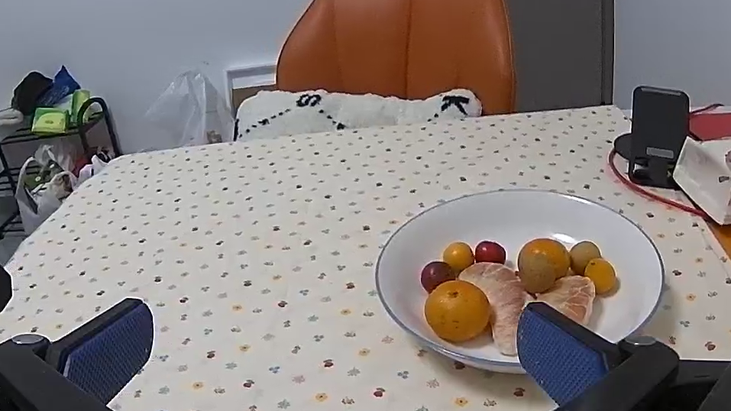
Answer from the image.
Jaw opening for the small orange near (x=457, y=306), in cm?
4.2 centimetres
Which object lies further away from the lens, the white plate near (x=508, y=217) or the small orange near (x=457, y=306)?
the white plate
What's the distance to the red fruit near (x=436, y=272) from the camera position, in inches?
16.1 inches
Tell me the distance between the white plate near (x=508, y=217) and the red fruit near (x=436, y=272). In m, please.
0.097 metres
